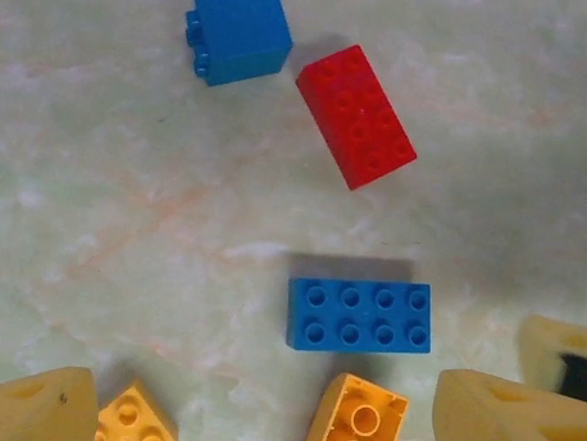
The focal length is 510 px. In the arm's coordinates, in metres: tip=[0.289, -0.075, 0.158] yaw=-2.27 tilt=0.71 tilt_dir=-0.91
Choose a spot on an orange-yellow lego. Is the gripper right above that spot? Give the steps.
Orange-yellow lego: at (359, 417)
Where the gripper would land: (210, 321)
Gap right in the image ≈ 0.067 m
Gap up in the image ≈ -0.041 m
Image right, in the arm's axes = (cos(yaw), sin(yaw)) = (cos(-2.27), sin(-2.27)) = (-0.644, -0.765)
Image up, in the arm's axes = (-sin(yaw), cos(yaw)) = (0.765, -0.644)
Move = gap right × image right + gap up × image up = 0.067 × (-0.644, -0.765) + (-0.041) × (0.765, -0.644) = (-0.075, -0.025) m
Target = tip + move = (0.289, -0.075) + (-0.075, -0.025) = (0.214, -0.100) m
Length of the move = √((-0.075)² + (-0.025)²) = 0.079 m
Lined up (within 0.02 m)? 0.079 ≥ 0.02, so no
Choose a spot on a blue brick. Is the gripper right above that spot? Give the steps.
Blue brick: at (237, 32)
Where the gripper would land: (210, 321)
Gap right in the image ≈ 0.005 m
Gap up in the image ≈ 0.127 m
Image right, in the arm's axes = (cos(yaw), sin(yaw)) = (cos(-2.27), sin(-2.27)) = (-0.644, -0.765)
Image up, in the arm's axes = (-sin(yaw), cos(yaw)) = (0.765, -0.644)
Move = gap right × image right + gap up × image up = 0.005 × (-0.644, -0.765) + 0.127 × (0.765, -0.644) = (0.094, -0.086) m
Target = tip + move = (0.289, -0.075) + (0.094, -0.086) = (0.383, -0.161) m
Length of the move = √(0.094² + (-0.086)²) = 0.127 m
Lined up (within 0.02 m)? 0.127 ≥ 0.02, so no
